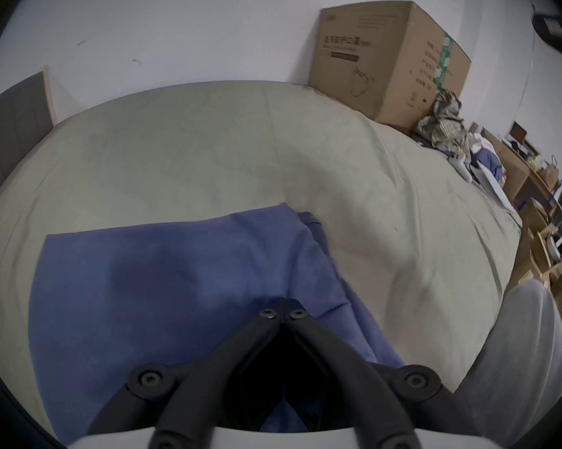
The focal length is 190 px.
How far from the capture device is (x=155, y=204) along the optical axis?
0.183 metres

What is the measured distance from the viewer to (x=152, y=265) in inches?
4.64

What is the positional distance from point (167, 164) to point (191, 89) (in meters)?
0.592

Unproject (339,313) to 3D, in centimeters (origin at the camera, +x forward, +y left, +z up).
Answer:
(11.7, -3.9, -6.0)

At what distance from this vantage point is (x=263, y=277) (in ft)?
0.415

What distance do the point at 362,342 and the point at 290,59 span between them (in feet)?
3.870

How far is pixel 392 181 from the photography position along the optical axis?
0.922 feet

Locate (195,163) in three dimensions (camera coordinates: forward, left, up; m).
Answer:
(0.239, 0.116, 0.082)

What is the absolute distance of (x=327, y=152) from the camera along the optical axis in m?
0.307

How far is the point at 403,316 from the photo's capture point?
0.135 meters

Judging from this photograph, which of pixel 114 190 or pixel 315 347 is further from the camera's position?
pixel 114 190

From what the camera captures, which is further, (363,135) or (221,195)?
(363,135)

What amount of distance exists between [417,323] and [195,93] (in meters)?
0.800

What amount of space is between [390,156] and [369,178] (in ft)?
0.470

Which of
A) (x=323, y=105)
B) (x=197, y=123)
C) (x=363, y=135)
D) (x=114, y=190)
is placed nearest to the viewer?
(x=114, y=190)

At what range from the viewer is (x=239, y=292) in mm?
121

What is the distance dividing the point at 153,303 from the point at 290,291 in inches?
3.69

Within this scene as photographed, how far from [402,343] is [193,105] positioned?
2.005ft

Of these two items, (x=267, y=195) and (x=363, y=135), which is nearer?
(x=267, y=195)

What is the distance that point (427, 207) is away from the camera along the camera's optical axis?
252mm

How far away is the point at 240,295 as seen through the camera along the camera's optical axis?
12.0 cm

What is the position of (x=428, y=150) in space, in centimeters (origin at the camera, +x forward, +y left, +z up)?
(47.7, -47.9, 23.8)

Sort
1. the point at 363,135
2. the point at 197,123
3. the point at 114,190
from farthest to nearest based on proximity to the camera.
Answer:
the point at 363,135 > the point at 197,123 > the point at 114,190
